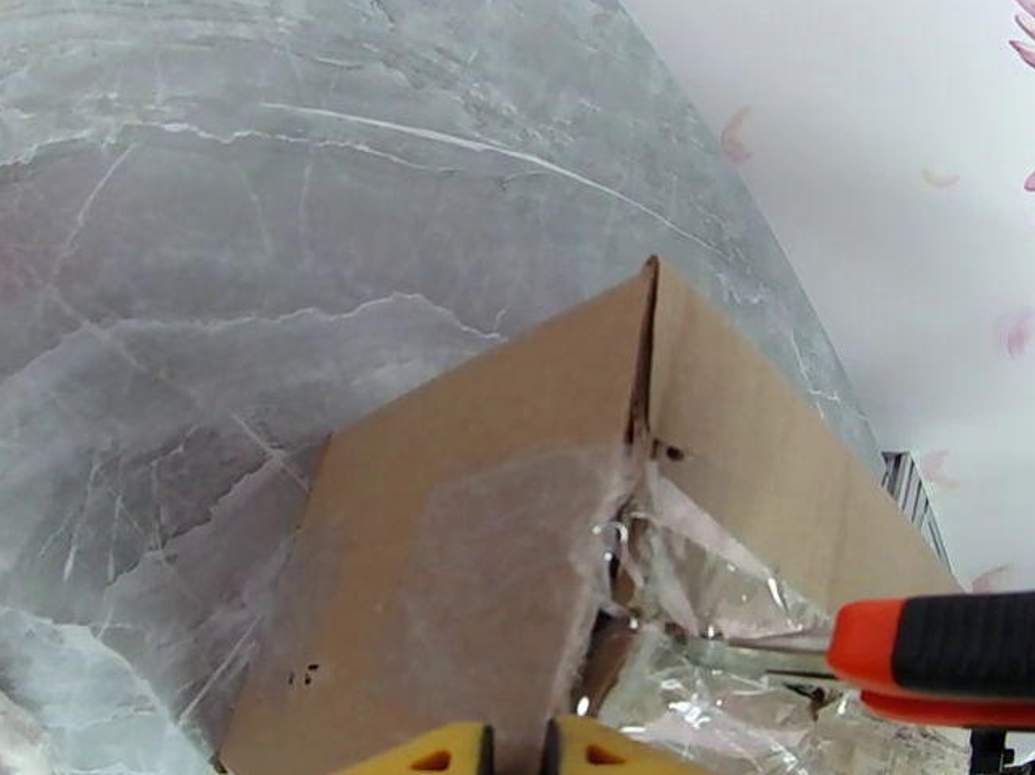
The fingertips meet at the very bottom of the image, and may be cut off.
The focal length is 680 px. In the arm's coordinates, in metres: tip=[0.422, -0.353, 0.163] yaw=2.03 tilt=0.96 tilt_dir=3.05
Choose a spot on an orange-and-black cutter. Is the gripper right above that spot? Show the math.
Orange-and-black cutter: at (1002, 654)
Where the gripper would land: (382, 699)
Gap right in the picture ≈ 0.024 m
Gap up in the picture ≈ 0.010 m
Picture right, in the arm's axes = (cos(yaw), sin(yaw)) = (cos(2.03), sin(2.03)) = (-0.443, 0.896)
Picture up, in the arm's axes = (-sin(yaw), cos(yaw)) = (-0.896, -0.443)
Move = gap right * picture right + gap up * picture up = 0.024 * (-0.443, 0.896) + 0.010 * (-0.896, -0.443) = (-0.020, 0.017) m
Target = tip + move = (0.422, -0.353) + (-0.020, 0.017) = (0.402, -0.336) m
Length of the move = sqrt((-0.020)^2 + 0.017^2) = 0.026 m
Lined up (within 0.02 m)? 0.026 >= 0.02, so no
